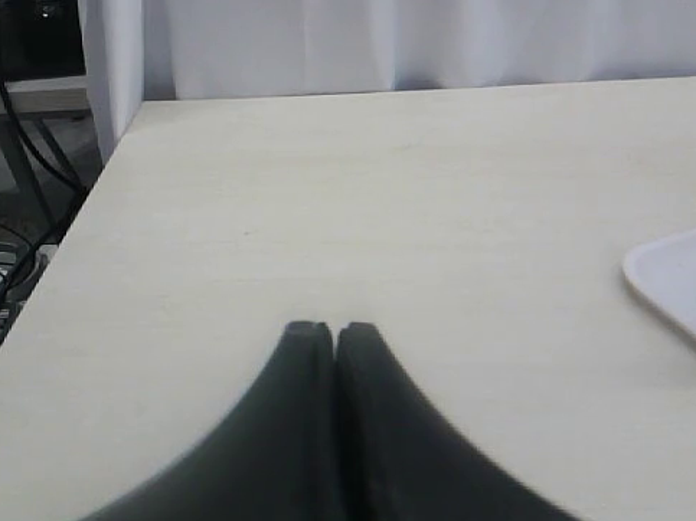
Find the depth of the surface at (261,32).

about 24.8 inches

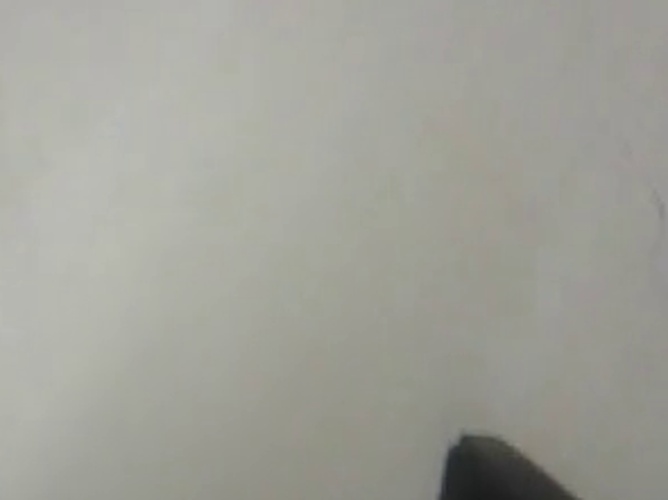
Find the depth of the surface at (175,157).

about 10.3 inches

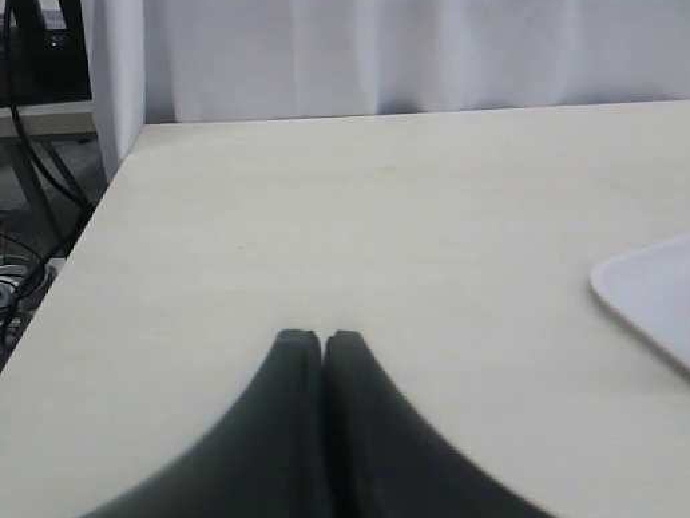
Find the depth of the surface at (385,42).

about 25.4 inches

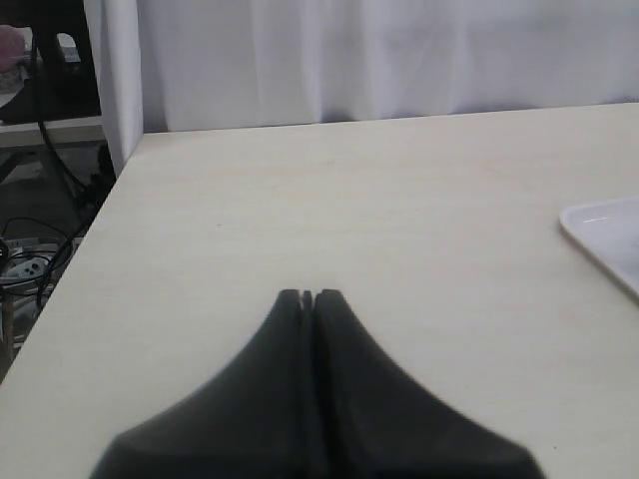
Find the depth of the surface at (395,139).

about 24.8 inches

